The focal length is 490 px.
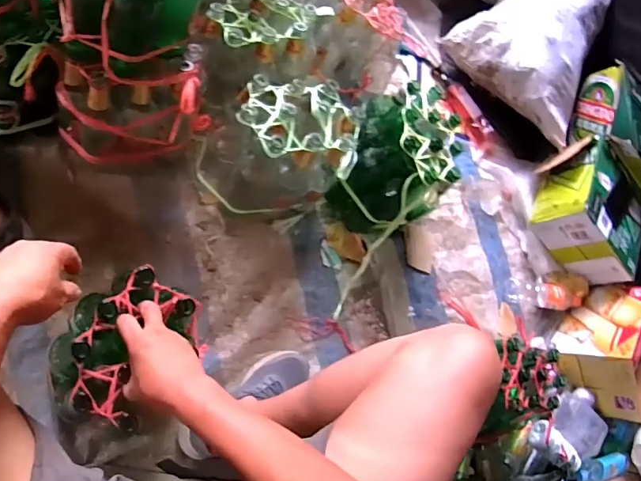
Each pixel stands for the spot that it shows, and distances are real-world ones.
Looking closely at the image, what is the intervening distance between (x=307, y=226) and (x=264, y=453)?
0.614m

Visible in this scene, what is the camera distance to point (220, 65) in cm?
86.8

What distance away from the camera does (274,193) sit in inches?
34.84

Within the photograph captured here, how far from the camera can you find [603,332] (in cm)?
105.3

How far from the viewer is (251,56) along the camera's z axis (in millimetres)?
868

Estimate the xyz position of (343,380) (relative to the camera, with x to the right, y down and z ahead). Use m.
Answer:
(0.033, 0.173, 0.599)

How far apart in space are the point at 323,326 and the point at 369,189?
0.944ft

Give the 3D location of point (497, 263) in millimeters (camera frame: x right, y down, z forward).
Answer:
(465, 44, 1211)

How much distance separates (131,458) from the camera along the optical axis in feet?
2.446

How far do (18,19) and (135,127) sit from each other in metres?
0.287

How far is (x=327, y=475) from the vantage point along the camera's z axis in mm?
402

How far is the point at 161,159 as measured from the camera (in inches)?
35.02

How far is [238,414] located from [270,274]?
0.500 m

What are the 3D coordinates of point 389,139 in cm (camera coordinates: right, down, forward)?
(14.0, -19.5, 93.0)

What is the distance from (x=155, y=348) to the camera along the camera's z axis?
0.528 metres

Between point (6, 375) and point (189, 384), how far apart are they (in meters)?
0.447

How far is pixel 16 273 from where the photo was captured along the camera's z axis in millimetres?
355
